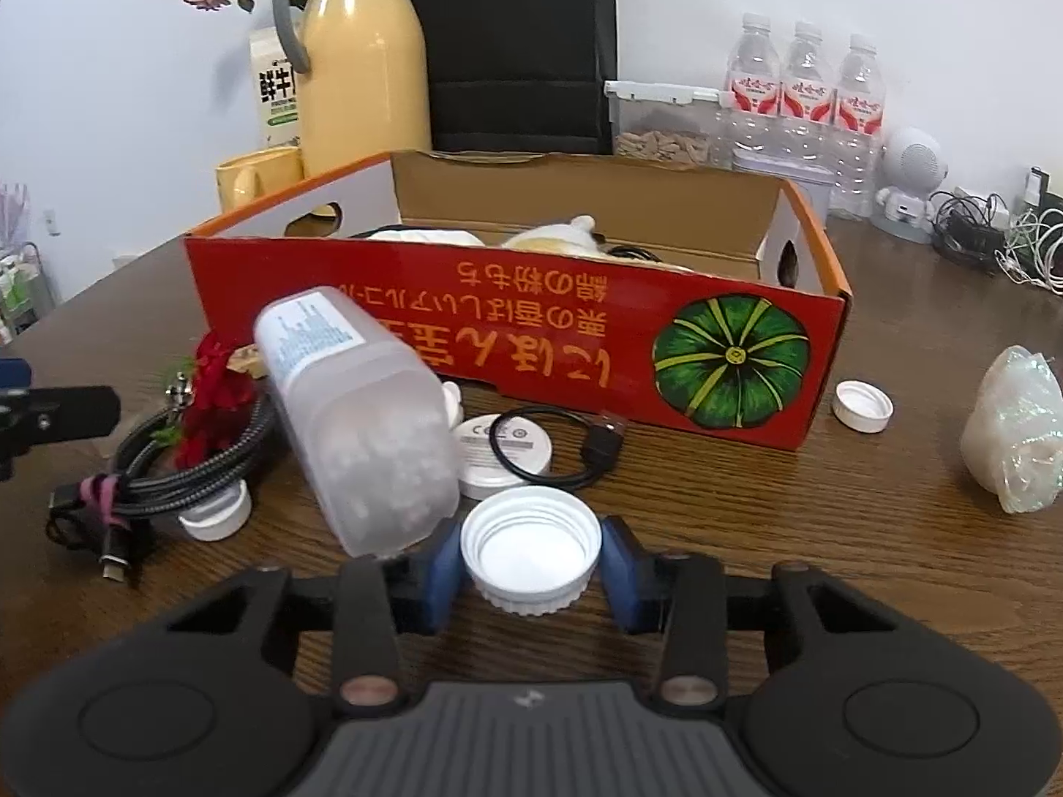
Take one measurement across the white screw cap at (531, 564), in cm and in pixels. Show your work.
True size ≈ 3.5 cm
Edge pixels: (531, 486), (531, 615)
Apparent size = 615 − 486 = 129 px
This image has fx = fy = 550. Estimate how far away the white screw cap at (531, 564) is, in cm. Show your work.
Depth = focal length × true size / apparent size = 550 × 3.5 / 129 = 14.9 cm
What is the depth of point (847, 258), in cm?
41.4
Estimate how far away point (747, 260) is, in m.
0.376
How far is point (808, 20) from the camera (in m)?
0.451
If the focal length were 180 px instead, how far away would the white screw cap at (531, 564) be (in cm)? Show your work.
Depth = focal length × true size / apparent size = 180 × 3.5 / 129 = 4.9 cm
